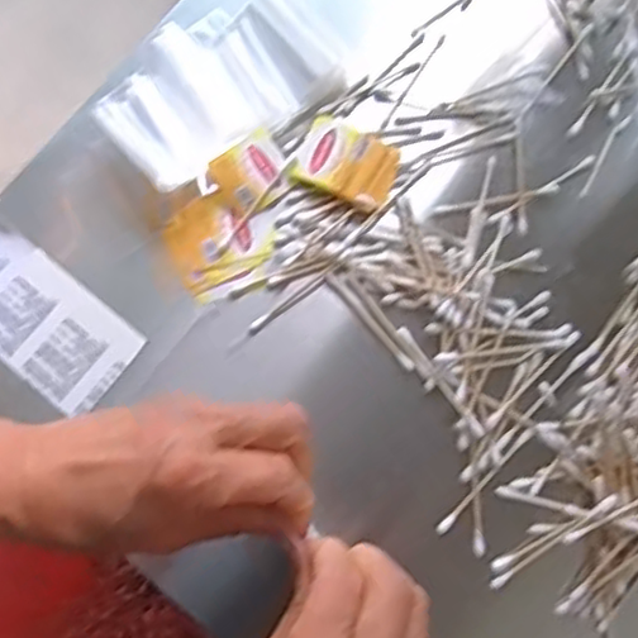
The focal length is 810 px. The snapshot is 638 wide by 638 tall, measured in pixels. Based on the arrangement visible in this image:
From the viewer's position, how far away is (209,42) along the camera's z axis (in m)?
0.482

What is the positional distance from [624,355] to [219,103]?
10.63 inches

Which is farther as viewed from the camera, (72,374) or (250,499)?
(72,374)

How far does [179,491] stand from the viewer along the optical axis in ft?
1.028

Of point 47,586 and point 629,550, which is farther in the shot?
point 47,586

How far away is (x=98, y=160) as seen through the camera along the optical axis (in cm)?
48.4

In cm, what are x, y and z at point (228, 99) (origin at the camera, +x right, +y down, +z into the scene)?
(-5.5, -13.2, 48.0)

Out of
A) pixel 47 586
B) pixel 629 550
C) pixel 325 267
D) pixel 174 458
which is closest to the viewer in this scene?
pixel 174 458

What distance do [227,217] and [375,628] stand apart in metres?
0.246

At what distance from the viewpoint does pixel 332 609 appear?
31.4 centimetres

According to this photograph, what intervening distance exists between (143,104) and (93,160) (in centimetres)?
4.8

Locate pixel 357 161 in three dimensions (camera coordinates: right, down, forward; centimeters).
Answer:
(2.2, -9.0, 46.0)

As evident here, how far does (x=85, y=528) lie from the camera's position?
31.8 cm

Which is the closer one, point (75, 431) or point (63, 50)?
point (75, 431)

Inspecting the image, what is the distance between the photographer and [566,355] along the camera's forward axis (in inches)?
17.69

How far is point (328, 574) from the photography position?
32.1 cm

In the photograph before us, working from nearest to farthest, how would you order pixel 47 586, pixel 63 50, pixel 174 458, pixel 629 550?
pixel 174 458
pixel 629 550
pixel 47 586
pixel 63 50

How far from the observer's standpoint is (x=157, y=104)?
0.471m

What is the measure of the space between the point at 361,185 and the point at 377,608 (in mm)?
237

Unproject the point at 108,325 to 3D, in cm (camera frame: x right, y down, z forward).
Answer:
(-12.1, 0.4, 45.7)

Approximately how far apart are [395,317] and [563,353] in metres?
0.093

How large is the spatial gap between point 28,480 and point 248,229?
7.93 inches

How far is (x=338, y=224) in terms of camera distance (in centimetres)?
46.5
